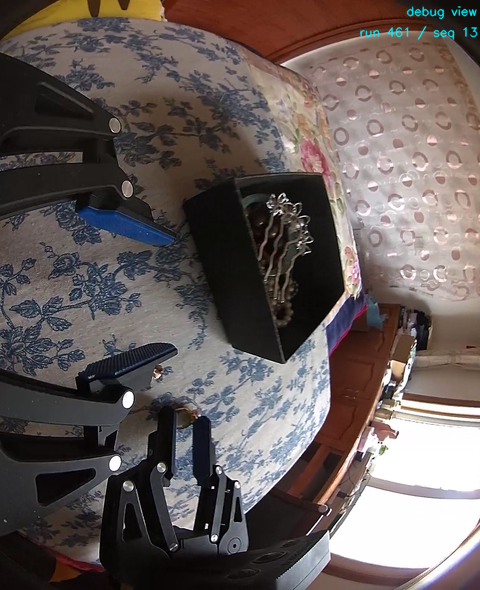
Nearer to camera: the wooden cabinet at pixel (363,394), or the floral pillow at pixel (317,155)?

floral pillow

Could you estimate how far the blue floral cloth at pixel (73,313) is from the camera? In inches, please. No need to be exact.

4

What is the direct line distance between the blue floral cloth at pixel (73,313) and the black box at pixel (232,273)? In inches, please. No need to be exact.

4

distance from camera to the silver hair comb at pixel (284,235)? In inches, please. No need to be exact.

8

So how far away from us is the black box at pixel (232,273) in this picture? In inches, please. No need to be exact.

6

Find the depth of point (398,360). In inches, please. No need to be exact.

50

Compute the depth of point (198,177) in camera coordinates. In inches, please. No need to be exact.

6

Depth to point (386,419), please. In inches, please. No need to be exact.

45

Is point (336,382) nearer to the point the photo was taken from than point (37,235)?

nope

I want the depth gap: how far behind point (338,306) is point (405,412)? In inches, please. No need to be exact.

9

